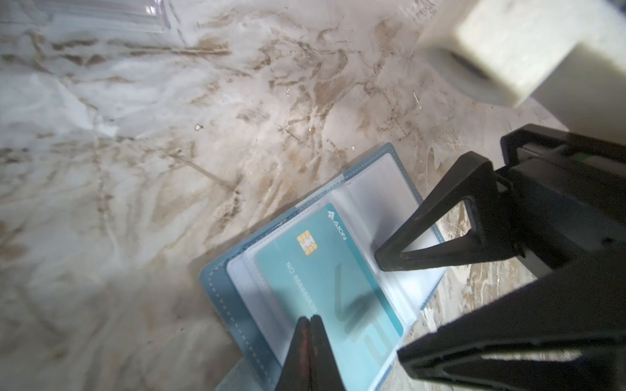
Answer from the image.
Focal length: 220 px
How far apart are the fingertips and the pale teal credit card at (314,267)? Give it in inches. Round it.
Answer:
1 inch
